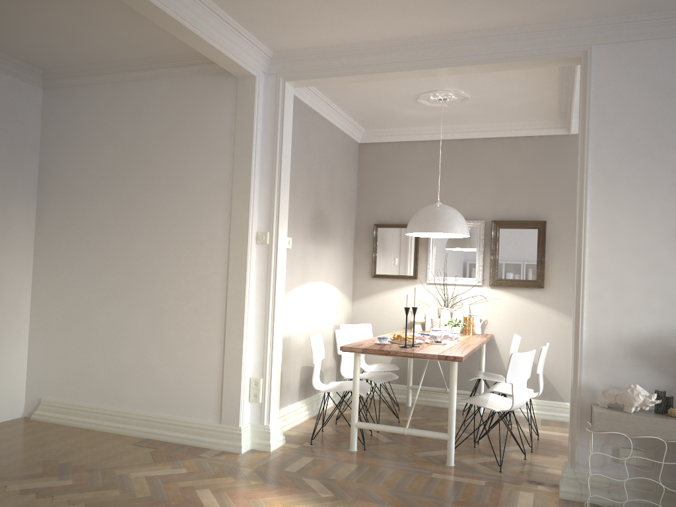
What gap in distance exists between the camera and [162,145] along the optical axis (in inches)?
172

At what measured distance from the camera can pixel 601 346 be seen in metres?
3.39

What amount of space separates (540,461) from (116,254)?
3.46 m

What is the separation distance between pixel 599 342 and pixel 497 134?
2.87 meters

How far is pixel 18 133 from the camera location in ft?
15.1

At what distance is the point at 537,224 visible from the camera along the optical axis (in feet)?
18.2

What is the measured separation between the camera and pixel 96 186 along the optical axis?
4.56 metres

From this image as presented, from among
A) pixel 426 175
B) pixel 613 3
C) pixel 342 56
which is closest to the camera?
pixel 613 3

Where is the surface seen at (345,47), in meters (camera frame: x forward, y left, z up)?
(3.93, -0.05, 1.45)

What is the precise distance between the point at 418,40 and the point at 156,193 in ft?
7.11

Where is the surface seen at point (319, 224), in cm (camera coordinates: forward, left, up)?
(526, 17, 34)

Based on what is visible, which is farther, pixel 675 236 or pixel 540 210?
pixel 540 210

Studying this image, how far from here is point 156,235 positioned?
4347 mm

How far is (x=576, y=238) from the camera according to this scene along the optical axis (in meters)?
3.47

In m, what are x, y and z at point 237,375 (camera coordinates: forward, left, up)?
(4.06, 0.70, -0.78)

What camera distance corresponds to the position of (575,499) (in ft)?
11.0

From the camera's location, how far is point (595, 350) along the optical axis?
11.2 feet

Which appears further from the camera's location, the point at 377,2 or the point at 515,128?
the point at 515,128

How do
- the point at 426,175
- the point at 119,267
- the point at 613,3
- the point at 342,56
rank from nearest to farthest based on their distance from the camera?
the point at 613,3, the point at 342,56, the point at 119,267, the point at 426,175

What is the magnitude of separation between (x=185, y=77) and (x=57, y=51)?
940mm

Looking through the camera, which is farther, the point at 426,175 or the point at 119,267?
the point at 426,175

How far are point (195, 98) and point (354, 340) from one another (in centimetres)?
243

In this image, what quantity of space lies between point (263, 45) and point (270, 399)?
244 cm
